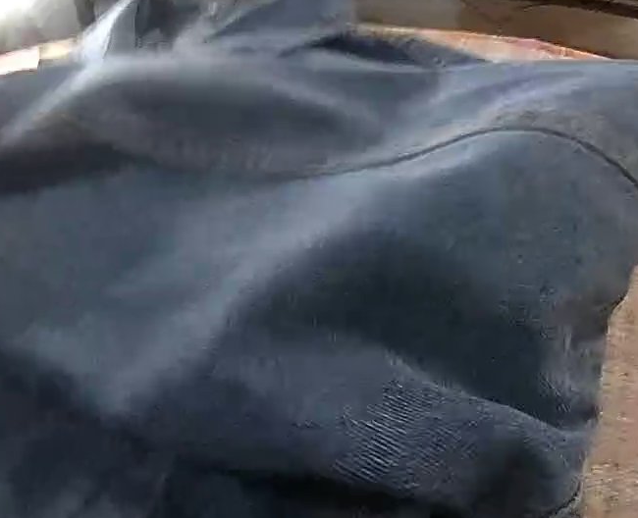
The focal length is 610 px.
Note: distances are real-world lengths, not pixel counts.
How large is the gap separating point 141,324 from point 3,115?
0.491ft

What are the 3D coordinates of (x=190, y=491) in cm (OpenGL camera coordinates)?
(-3.5, -5.8, -14.5)

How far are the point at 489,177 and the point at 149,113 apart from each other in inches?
5.81

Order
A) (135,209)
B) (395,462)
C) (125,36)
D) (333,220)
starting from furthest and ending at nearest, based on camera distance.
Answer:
(125,36), (135,209), (333,220), (395,462)

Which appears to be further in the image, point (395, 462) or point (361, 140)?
point (361, 140)

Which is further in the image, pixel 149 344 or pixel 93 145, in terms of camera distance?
pixel 93 145

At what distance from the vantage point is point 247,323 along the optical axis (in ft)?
0.488

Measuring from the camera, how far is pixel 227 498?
0.142 m

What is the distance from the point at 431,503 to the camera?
121 millimetres

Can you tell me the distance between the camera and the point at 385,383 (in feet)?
0.439

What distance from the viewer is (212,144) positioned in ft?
0.786

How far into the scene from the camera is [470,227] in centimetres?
15.6

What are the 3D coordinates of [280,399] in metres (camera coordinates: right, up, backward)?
(-0.009, -0.032, -0.137)

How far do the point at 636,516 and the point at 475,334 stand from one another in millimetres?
69

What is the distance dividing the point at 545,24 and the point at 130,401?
46.88 inches

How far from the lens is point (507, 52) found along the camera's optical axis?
1.219 feet

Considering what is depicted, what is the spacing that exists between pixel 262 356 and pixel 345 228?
40mm

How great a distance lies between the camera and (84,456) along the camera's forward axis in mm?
161

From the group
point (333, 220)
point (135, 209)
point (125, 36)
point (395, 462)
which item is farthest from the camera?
point (125, 36)

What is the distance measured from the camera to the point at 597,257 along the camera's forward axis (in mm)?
161

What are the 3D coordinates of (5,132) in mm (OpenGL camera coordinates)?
(-142, 60, -242)

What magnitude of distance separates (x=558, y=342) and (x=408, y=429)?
0.048 m

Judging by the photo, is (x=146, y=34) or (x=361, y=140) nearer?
(x=361, y=140)
